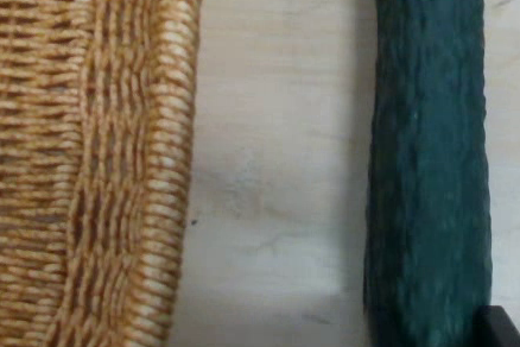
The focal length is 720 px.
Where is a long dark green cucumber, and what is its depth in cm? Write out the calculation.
Position in the image: (427, 161)
Edge pixels: (367, 219), (489, 219)
Span in pixels = 489 − 367 = 122 px
Real span ≈ 3.3 cm
Depth = focal length × real span / span in pixels = 720 × 3.3 / 122 = 19.5 cm
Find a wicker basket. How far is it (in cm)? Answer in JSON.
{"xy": [48, 219], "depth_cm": 22.0}
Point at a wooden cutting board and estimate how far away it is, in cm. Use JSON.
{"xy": [273, 219], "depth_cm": 22.0}
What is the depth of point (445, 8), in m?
0.204
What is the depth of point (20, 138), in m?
0.224
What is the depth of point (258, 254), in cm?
21.8
